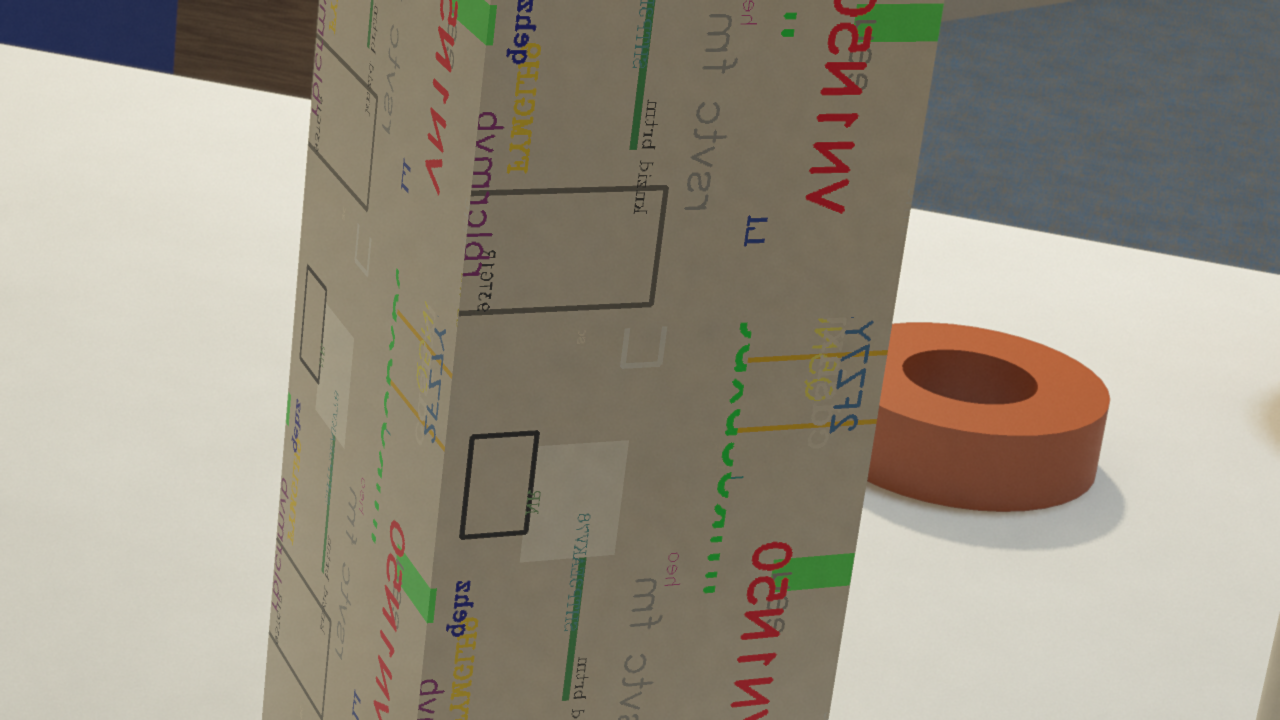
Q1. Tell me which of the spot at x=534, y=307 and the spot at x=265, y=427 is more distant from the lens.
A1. The more distant is the spot at x=265, y=427.

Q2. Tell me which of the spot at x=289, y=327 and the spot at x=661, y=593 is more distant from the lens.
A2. The more distant is the spot at x=289, y=327.

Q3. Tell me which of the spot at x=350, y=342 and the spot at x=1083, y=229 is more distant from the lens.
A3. The more distant is the spot at x=1083, y=229.

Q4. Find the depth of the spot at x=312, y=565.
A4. That's 509 millimetres.

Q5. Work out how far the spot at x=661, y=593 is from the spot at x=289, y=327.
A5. Roughly 285 millimetres.

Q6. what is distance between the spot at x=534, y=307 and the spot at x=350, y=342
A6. I get 52 millimetres.

